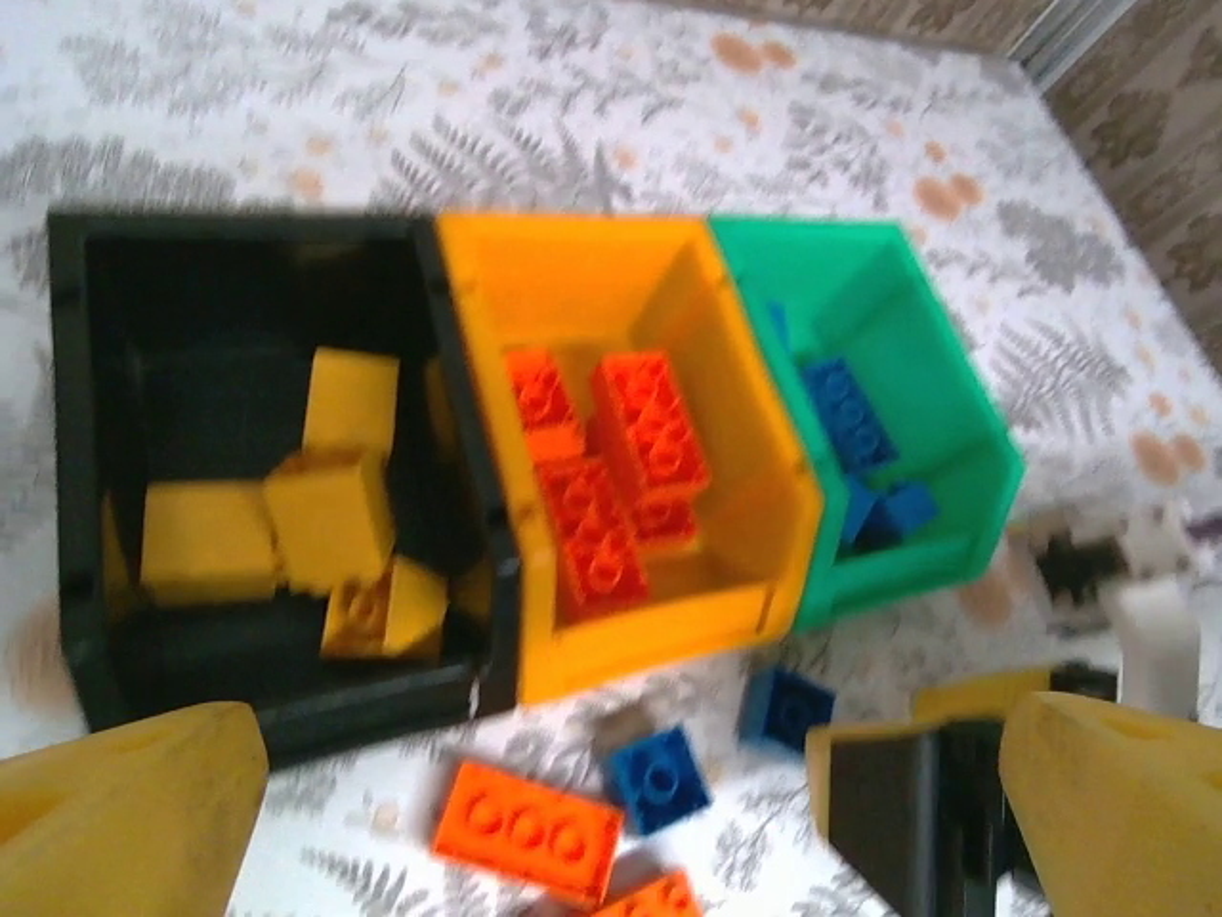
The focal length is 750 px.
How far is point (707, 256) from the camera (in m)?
0.321
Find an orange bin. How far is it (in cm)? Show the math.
Position in the image: (583, 287)
Edges: (605, 218), (681, 658)
Size in the image = √((681 − 605)² + (658 − 218)²) = 447 px
True size ≈ 18.0 cm
Depth = focal length × true size / size in the image = 750 × 18.0 / 447 = 30.2 cm
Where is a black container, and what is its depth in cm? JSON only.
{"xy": [188, 319], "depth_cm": 27.8}
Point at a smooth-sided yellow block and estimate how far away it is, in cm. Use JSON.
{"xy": [210, 553], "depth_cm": 24.3}
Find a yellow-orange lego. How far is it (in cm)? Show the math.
Position in the image: (329, 507)
Edges: (276, 531), (390, 511)
Size in the image = √((390 − 276)² + (531 − 511)²) = 116 px
True size ≈ 3.8 cm
Depth = focal length × true size / size in the image = 750 × 3.8 / 116 = 24.6 cm
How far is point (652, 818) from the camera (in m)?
0.273
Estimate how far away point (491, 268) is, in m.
0.301
